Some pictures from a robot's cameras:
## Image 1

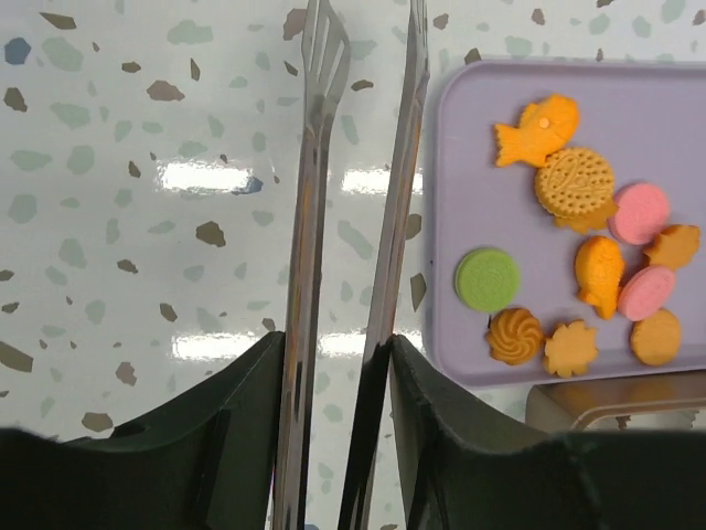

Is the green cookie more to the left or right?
right
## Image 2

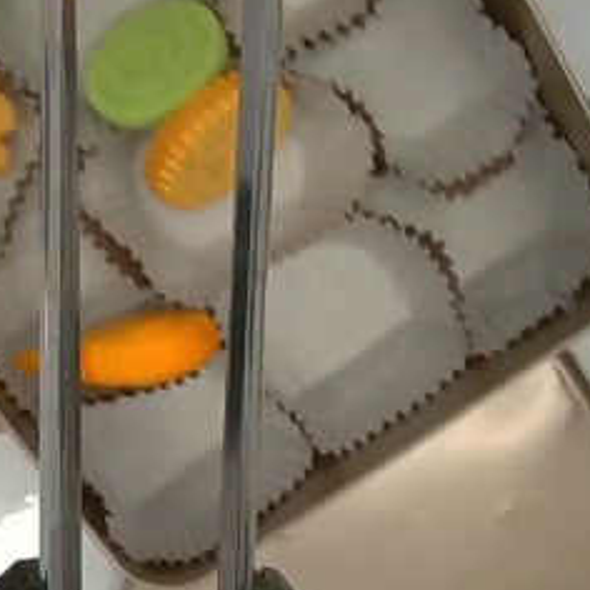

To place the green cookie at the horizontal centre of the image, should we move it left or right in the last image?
right
